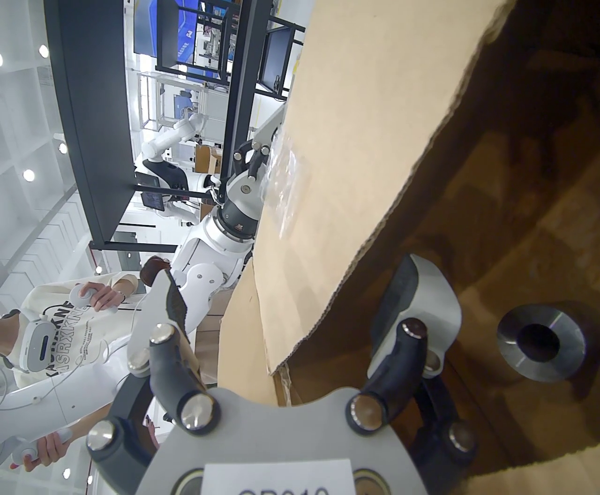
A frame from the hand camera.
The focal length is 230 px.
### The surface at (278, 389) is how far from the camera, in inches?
5.3 inches, roughly.

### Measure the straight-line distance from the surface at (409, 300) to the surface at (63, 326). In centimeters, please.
Close to 98.5 centimeters.

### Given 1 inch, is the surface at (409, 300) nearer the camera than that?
nope

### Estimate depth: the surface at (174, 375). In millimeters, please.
It's about 66 millimeters away.

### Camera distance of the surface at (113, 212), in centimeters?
Roughly 60.3 centimeters.

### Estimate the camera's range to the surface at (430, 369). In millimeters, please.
Depth: 72 millimeters.

